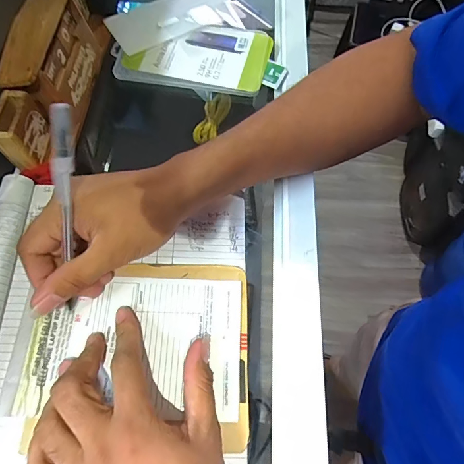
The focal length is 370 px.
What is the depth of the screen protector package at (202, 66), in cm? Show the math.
Opposite edges: (121, 51), (266, 69)
Actual size ≈ 16.8 cm
Size in the image = √((266 − 121)² + (69 − 51)²) = 146 px
Distance = focal length × actual size ÷ size in the image = 370 × 16.8 ÷ 146 = 42.6 cm
